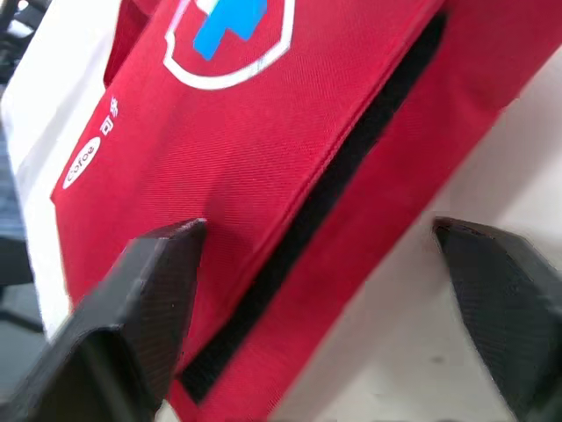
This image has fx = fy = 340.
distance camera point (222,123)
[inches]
4.1 in
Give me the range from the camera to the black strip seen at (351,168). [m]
0.091 m
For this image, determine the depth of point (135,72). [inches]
5.7 in
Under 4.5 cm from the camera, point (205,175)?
nope
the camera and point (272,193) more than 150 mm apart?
nope
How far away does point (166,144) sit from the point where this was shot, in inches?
4.7 in
